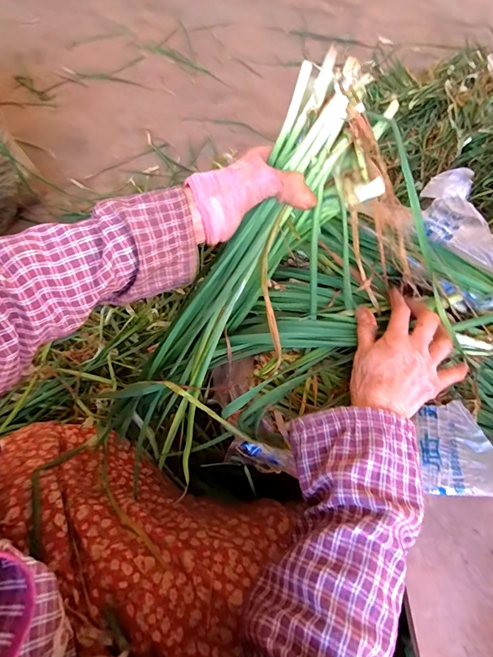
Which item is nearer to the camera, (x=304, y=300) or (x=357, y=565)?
(x=357, y=565)

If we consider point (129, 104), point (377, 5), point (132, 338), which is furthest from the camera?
point (377, 5)

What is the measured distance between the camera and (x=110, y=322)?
2.486ft

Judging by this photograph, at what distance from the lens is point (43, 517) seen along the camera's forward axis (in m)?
0.38

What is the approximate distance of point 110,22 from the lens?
1.43 m

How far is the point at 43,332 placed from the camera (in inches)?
13.39

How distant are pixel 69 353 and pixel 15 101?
1.01 m

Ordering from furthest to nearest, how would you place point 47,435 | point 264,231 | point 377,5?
point 377,5 → point 47,435 → point 264,231

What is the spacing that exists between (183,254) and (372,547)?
298mm

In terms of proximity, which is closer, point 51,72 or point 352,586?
point 352,586

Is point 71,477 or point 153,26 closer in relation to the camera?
point 71,477

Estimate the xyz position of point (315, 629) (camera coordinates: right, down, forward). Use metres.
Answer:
(0.046, 0.203, 0.246)

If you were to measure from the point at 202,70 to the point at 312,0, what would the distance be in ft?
3.05

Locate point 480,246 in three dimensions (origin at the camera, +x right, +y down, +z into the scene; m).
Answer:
(0.292, -0.103, 0.456)

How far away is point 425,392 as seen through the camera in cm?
36.4

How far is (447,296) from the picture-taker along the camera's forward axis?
0.43 meters

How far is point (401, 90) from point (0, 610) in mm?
1581

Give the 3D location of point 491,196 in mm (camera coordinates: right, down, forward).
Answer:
(689, -371, 1027)

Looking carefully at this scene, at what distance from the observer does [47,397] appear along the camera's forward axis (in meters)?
0.66

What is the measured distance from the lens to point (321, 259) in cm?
45.9

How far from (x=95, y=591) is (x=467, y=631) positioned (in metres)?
0.35

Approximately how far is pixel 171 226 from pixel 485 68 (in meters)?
1.36

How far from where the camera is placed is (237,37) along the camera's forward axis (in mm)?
1493
